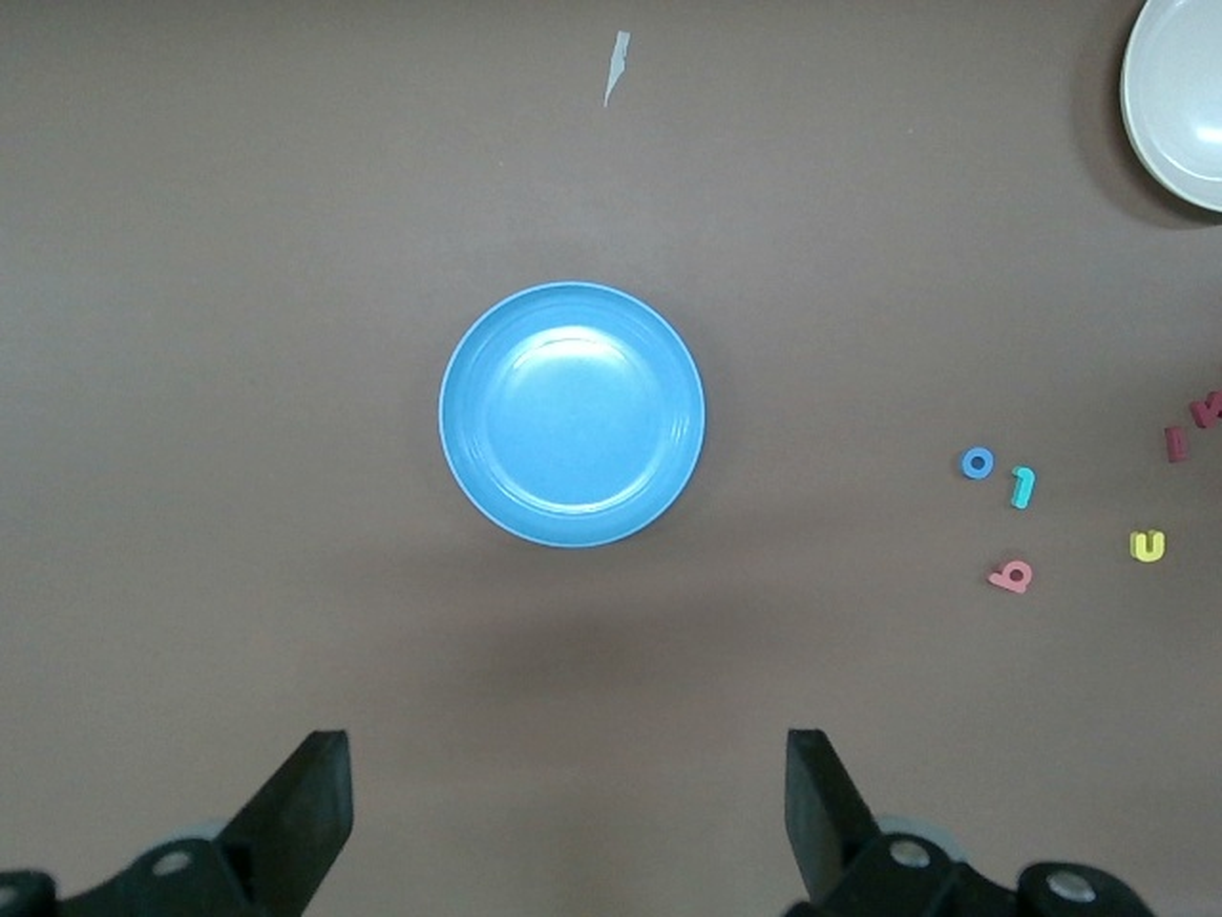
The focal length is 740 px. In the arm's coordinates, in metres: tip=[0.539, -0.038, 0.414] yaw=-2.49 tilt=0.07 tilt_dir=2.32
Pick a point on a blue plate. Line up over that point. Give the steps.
Blue plate: pixel (569, 411)
Spot straight below the gripper: (599, 461)
Offset right in the image ≈ -0.023 m
Offset up in the image ≈ 0.039 m
Image right, in the arm's axes = (cos(yaw), sin(yaw)) = (cos(-2.49), sin(-2.49)) = (-0.795, -0.606)
Image up, in the arm's axes = (-sin(yaw), cos(yaw)) = (0.606, -0.795)
Move = offset right × image right + offset up × image up = -0.023 × (-0.795, -0.606) + 0.039 × (0.606, -0.795) = (0.042, -0.017) m
New position = tip + move = (0.539, -0.038) + (0.042, -0.017) = (0.581, -0.055) m
Distance to move = √(0.042² + (-0.017)²) = 0.045 m
Lined up before the move (within 0.02 m)? 0.045 ≥ 0.02, so no
